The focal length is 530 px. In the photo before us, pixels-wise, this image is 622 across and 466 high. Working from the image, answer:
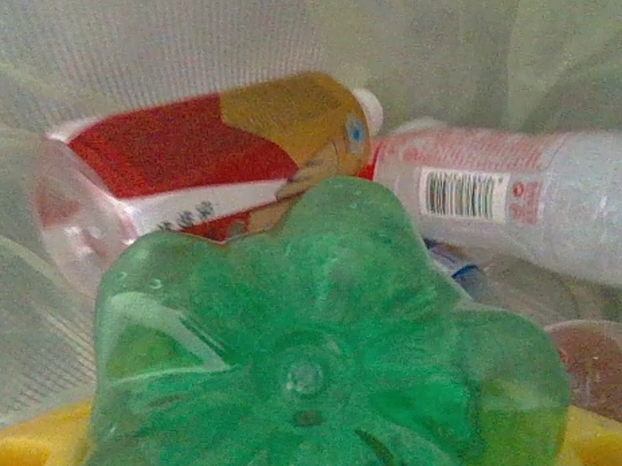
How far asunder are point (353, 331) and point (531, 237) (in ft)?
0.449

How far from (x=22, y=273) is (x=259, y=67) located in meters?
0.138

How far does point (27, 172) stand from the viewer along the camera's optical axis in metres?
0.211

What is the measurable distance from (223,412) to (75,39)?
18.2 centimetres

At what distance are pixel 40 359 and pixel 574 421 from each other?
0.197 metres

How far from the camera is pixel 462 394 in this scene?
70 millimetres

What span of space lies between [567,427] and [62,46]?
0.207m

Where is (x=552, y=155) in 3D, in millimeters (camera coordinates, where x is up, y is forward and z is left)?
(28, 185, -85)

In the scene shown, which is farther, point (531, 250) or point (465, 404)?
point (531, 250)

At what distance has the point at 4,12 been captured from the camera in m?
0.180

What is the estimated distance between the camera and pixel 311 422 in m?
0.069

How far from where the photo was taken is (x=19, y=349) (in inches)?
8.03

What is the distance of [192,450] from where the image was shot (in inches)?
2.63

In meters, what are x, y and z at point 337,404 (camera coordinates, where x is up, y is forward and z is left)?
(-0.023, 0.070, -0.004)

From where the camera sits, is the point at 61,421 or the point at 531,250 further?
the point at 531,250

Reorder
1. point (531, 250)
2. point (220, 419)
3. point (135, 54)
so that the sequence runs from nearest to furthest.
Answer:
point (220, 419) → point (531, 250) → point (135, 54)

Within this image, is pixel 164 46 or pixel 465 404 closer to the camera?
pixel 465 404

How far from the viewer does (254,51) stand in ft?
0.783

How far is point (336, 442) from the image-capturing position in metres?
0.068

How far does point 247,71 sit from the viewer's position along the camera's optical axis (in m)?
0.245

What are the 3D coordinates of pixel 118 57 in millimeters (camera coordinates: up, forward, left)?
(73, 214, 80)

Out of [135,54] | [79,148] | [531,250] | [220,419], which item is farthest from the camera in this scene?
[135,54]

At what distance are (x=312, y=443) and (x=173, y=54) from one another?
19.8cm
